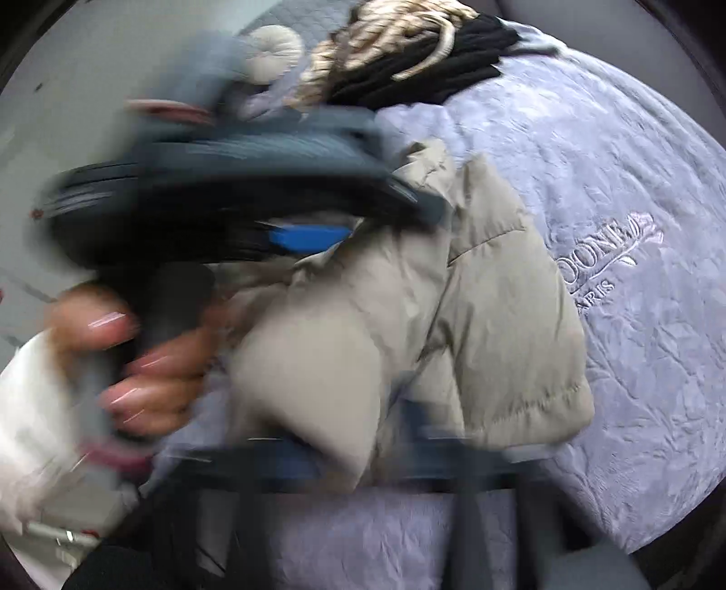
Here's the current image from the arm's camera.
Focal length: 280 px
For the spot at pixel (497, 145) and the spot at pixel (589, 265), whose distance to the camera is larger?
the spot at pixel (497, 145)
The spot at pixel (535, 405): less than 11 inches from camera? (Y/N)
Y
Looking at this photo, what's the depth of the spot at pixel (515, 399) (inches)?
about 5 inches
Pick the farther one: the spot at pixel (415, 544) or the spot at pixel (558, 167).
the spot at pixel (558, 167)
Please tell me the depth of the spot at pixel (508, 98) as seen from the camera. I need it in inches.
about 11 inches
